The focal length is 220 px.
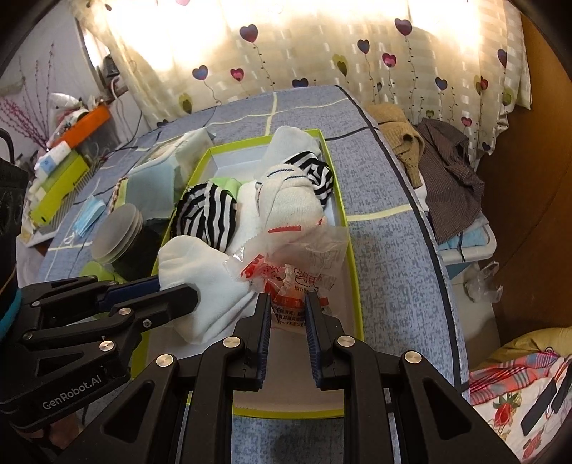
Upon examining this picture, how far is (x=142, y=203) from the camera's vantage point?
207 mm

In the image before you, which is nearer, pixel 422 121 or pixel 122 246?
pixel 122 246

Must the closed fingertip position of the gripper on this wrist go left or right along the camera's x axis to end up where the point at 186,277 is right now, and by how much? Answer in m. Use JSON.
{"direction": "left", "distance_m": 0.064}

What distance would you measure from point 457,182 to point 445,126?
0.257 metres

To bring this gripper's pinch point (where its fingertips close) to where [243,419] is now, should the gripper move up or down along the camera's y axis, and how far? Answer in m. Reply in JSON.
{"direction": "down", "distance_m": 0.082}

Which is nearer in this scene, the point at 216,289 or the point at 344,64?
the point at 216,289

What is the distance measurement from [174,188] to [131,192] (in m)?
0.065

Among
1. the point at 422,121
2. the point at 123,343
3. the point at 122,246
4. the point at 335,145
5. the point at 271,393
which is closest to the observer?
the point at 123,343

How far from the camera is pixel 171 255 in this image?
0.134 metres

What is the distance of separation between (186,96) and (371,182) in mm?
618

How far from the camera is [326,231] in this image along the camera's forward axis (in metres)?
0.134

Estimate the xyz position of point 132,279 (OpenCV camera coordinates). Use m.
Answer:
(-0.151, 0.036, 0.178)

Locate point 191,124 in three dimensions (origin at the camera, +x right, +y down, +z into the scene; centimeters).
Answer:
(-24.2, -30.5, 47.0)

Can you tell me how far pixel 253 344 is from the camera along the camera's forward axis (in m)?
0.078

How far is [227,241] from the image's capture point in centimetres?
16.6

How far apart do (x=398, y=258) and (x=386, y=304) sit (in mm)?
39

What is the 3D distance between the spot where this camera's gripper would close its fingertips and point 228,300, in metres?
0.037

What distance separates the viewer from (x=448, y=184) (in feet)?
1.561

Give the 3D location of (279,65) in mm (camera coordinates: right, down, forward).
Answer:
(-18, -512, 484)

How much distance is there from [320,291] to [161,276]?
102mm

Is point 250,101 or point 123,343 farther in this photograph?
point 250,101

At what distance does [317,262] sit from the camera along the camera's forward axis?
12.8cm

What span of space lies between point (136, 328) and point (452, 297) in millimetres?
204

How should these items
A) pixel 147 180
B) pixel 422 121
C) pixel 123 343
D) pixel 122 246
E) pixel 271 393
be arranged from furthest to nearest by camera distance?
1. pixel 422 121
2. pixel 147 180
3. pixel 122 246
4. pixel 271 393
5. pixel 123 343

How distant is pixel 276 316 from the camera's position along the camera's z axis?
12.3cm

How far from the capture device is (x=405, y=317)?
131 millimetres

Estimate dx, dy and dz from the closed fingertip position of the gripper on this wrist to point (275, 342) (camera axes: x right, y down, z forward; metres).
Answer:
(-0.008, 0.032, 0.011)
